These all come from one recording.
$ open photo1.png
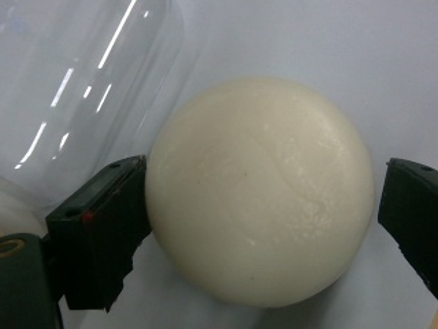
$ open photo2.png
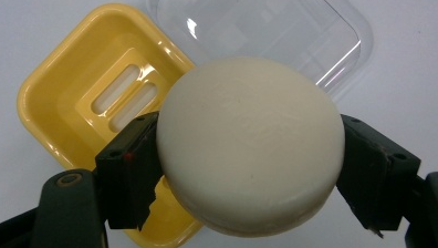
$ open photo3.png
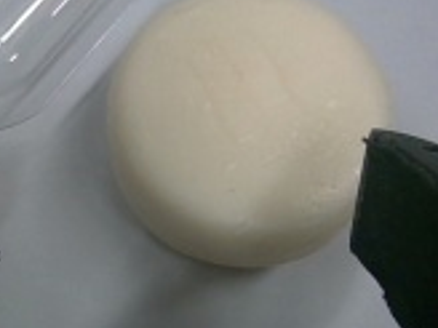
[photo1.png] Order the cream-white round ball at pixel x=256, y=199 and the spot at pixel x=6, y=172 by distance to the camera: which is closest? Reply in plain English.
Should be the cream-white round ball at pixel x=256, y=199.
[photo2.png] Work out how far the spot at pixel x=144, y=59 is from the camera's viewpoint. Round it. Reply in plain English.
0.16 metres or so.
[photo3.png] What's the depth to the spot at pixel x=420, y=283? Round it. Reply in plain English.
Somewhere near 0.09 metres.
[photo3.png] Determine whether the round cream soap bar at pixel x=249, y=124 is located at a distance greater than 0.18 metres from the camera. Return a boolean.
False
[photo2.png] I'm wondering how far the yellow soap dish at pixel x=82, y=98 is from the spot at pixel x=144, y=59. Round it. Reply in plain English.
About 0.05 metres apart.
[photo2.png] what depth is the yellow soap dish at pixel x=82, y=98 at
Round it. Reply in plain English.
Looks like 0.16 metres.
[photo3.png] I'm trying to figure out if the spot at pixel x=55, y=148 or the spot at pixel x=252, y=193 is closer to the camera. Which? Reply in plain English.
The spot at pixel x=252, y=193 is closest.
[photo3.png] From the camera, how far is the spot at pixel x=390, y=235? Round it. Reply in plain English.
The depth is 0.09 metres.
